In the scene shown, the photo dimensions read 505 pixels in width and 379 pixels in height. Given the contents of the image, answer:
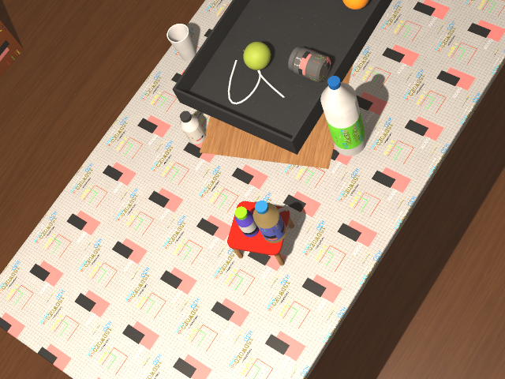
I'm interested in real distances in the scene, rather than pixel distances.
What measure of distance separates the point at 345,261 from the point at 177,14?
1621 mm

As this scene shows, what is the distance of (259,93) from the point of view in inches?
100.37

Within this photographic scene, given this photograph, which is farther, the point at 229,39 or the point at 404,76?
the point at 229,39

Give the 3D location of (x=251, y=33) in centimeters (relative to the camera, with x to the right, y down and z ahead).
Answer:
(-0.3, -45.9, 264.4)

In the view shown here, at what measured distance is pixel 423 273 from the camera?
9.420 ft

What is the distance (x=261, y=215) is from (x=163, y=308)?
0.413 metres

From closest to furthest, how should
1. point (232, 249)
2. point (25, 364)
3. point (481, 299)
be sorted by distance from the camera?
point (232, 249)
point (481, 299)
point (25, 364)

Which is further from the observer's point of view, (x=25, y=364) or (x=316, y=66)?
(x=25, y=364)

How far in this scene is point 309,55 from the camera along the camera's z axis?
8.119 feet

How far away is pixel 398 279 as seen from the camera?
2.882 meters

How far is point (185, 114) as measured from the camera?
2.436 m

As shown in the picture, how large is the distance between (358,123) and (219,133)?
0.434 metres

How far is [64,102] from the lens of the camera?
3.483 metres

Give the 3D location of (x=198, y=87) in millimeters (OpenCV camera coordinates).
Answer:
(-157, -297, 2606)

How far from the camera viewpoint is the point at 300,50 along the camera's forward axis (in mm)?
2491

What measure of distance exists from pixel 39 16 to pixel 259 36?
1418 mm

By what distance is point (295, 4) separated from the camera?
2.652 m
